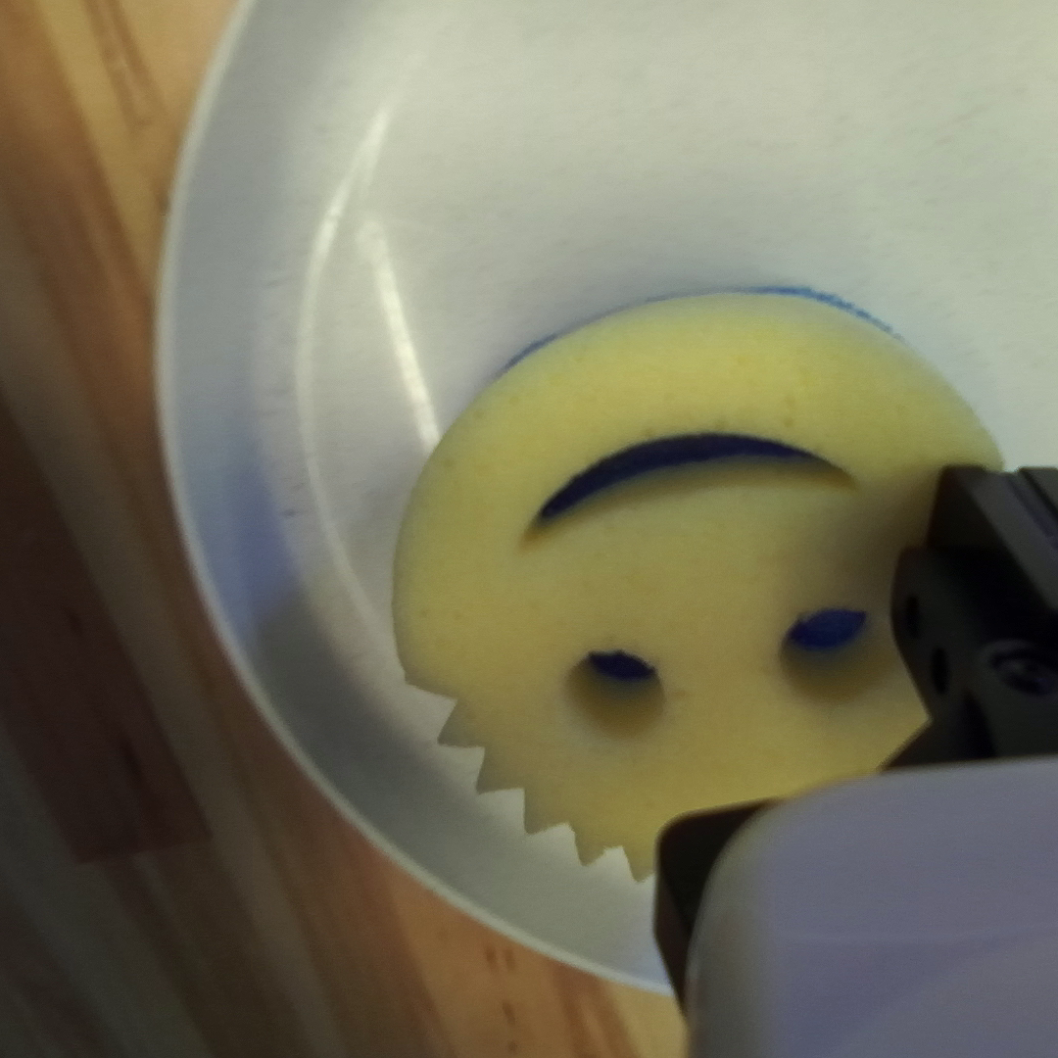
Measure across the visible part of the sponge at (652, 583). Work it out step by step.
Actual span ~ 9.7 cm
Endpoints: (425, 689), (985, 430)
Span in the image = sqrt((985 - 425)**2 + (689 - 430)**2) = 617 px
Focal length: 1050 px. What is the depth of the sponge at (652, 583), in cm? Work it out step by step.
Distance = focal length * actual span / span in the image = 1050 * 9.7 / 617 = 16.5 cm
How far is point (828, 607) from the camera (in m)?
0.168
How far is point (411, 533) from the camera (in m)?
0.165
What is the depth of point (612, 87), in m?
0.174
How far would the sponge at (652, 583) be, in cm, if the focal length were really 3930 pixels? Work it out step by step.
Distance = focal length * actual span / span in the image = 3930 * 9.7 / 617 = 61.8 cm
